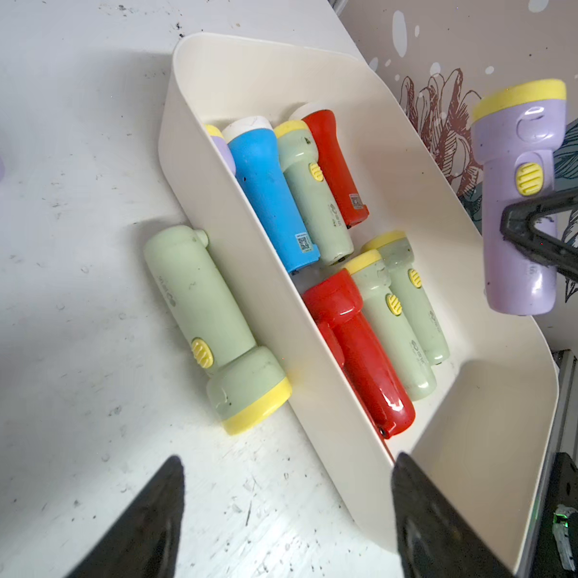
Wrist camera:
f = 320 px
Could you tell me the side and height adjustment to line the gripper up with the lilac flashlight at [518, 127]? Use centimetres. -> 12.5 centimeters to the right, then 7.9 centimeters up
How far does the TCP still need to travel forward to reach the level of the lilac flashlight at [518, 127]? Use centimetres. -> approx. 12.9 centimeters
